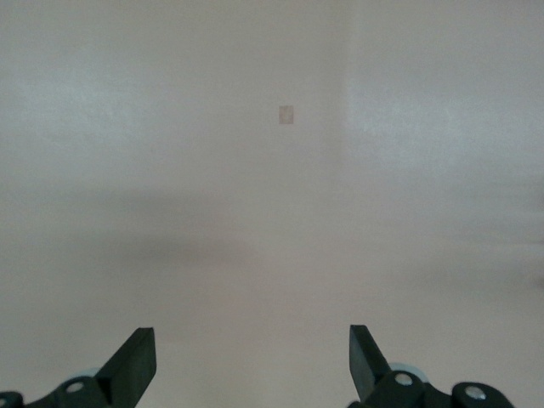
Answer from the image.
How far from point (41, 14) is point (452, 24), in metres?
0.658 metres
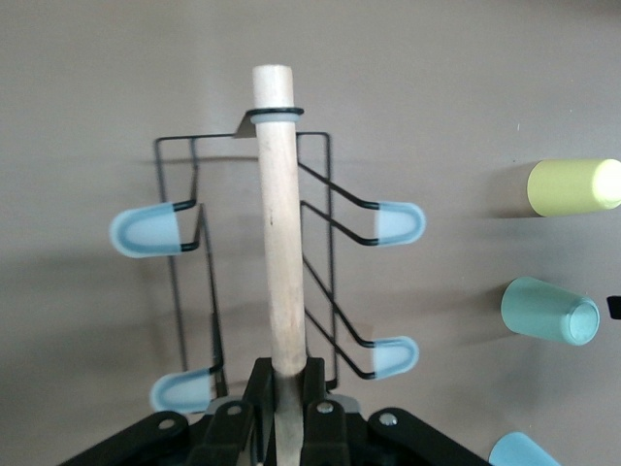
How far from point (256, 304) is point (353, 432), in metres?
0.285 metres
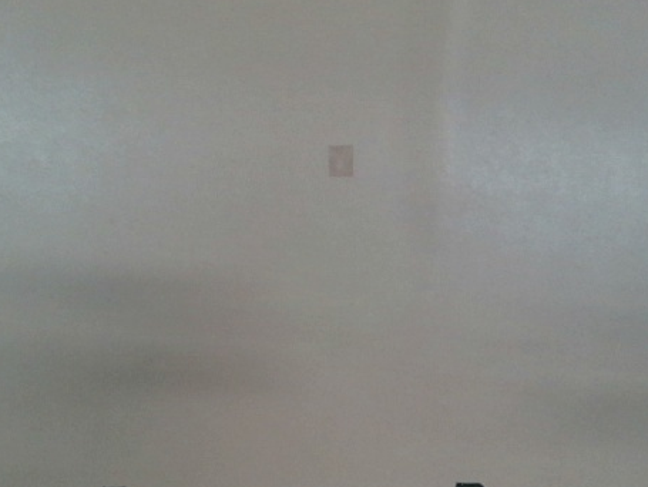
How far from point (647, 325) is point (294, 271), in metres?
0.357 metres
